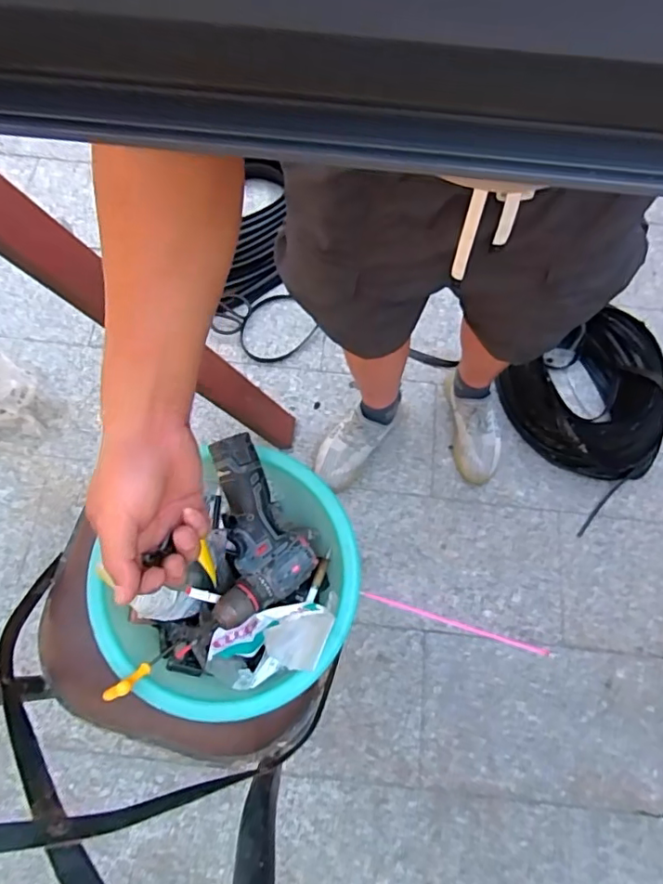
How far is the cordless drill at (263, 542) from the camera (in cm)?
65.3
